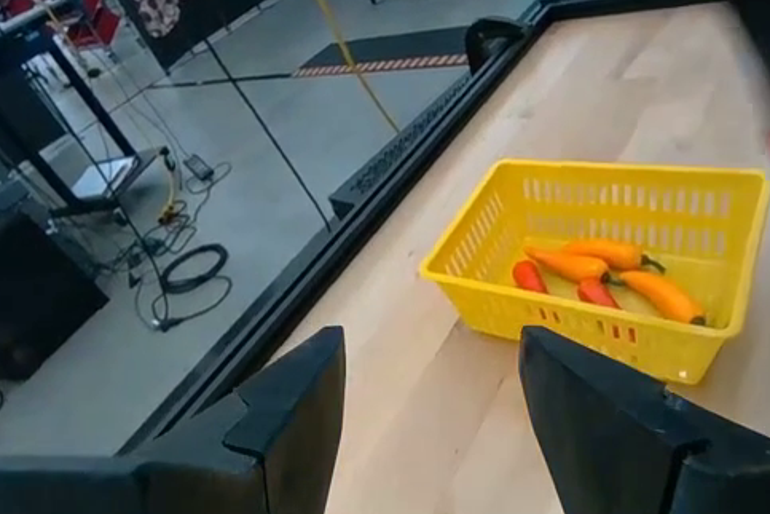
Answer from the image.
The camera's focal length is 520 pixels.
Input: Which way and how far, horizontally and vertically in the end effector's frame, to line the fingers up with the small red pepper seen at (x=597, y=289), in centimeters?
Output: 11.0 to the right, 5.8 down
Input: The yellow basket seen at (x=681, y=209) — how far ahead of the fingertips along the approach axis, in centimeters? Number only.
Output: 18.5
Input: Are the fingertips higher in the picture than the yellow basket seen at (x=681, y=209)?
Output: No.
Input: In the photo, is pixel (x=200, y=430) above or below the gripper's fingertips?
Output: Below.
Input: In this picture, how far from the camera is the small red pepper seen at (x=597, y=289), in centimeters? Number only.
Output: 29.7
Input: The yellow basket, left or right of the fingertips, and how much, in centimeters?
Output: 15.4 to the right
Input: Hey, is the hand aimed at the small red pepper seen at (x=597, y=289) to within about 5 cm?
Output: No.
